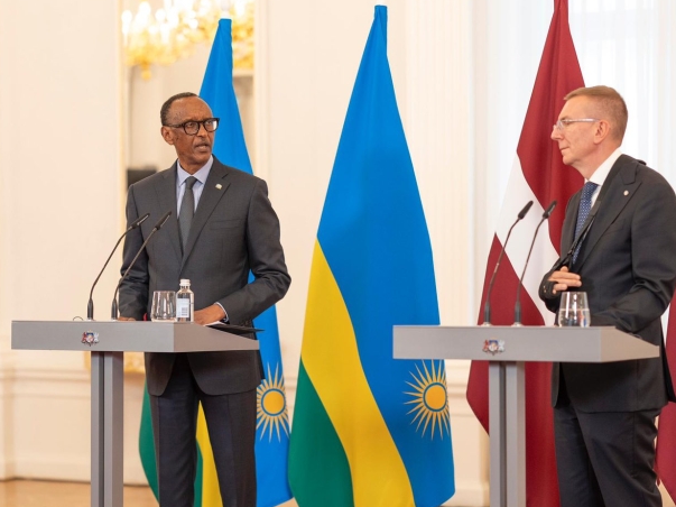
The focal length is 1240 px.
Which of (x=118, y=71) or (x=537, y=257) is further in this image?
(x=118, y=71)

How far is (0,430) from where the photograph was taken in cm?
782

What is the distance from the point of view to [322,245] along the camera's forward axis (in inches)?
179

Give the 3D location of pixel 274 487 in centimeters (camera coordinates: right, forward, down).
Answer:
(-25, 484, 92)

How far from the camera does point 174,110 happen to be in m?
3.79

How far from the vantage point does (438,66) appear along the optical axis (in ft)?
22.6

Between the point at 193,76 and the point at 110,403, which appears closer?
the point at 110,403

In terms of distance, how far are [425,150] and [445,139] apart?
5.1 inches

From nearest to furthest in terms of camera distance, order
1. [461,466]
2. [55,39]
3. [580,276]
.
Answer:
[580,276]
[461,466]
[55,39]

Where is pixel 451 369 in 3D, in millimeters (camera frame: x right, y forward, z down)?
(617, 6729, 633)

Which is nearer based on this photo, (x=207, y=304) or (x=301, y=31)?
(x=207, y=304)

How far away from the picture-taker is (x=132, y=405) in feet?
25.4

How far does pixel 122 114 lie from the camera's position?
7713 mm

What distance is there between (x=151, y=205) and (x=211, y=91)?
45.0 inches

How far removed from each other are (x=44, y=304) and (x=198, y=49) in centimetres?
190

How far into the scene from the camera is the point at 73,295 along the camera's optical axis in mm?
7840

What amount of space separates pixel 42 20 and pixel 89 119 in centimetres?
72

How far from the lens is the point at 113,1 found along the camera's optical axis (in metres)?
7.77

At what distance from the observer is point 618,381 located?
3.32 metres

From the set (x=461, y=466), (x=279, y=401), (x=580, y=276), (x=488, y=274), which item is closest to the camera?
(x=580, y=276)

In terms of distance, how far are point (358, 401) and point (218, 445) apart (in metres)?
0.78

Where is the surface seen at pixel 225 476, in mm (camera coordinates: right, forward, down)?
(-350, 3836, 694)

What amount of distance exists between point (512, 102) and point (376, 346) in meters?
2.85
